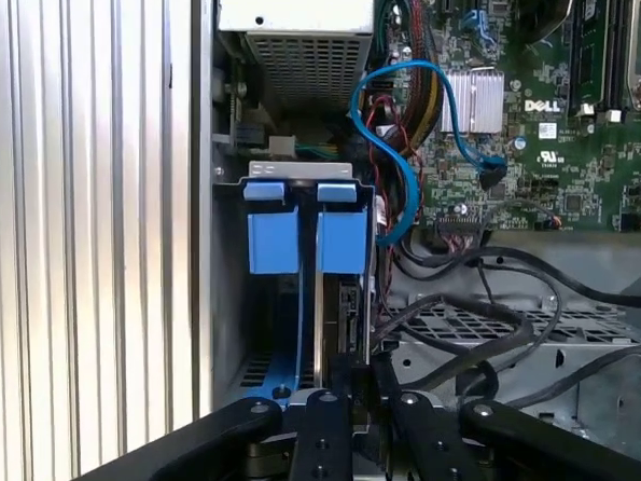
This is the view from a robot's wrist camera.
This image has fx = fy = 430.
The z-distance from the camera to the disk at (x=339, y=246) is 182mm.
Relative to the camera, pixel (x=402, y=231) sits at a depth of 227mm.
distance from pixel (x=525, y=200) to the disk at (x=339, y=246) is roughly 193mm
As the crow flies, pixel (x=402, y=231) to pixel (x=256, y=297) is 116mm.
